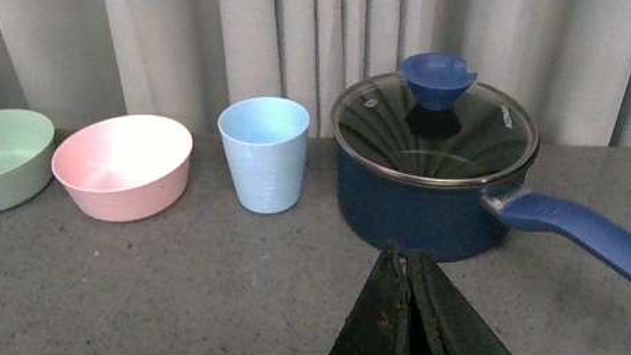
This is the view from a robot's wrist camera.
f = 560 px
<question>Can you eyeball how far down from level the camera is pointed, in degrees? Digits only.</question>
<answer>35</answer>
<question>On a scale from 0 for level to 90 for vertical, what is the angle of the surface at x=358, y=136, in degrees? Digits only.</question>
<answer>5</answer>
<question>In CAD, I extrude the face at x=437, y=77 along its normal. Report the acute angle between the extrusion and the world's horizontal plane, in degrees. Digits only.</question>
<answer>85</answer>
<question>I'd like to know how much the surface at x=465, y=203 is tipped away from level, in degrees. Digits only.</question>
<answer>85</answer>
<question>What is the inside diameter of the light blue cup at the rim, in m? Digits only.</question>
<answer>0.082</answer>
